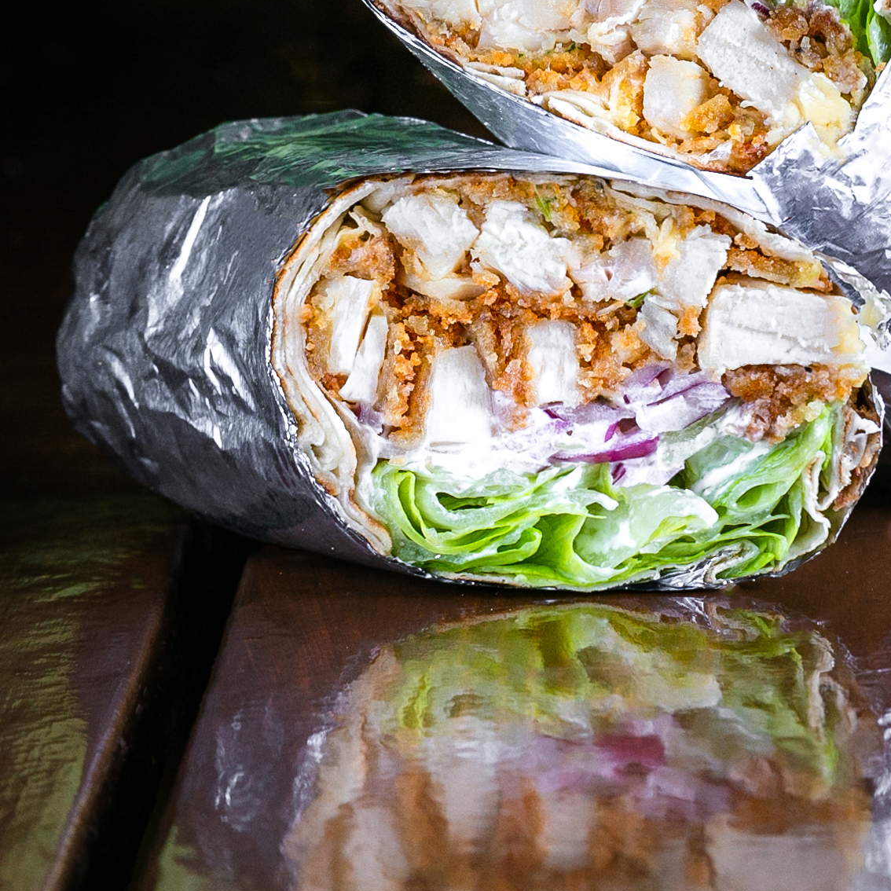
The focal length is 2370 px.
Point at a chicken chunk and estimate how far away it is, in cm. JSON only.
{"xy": [775, 328], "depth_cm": 37.8}
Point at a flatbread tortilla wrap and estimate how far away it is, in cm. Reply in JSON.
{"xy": [468, 358], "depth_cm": 38.6}
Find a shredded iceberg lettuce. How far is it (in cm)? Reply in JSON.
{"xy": [616, 519], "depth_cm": 38.4}
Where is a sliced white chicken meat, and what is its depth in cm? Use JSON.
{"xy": [771, 75], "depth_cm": 37.4}
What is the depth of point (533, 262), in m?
0.384
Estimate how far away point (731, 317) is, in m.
0.379
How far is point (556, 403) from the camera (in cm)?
38.6
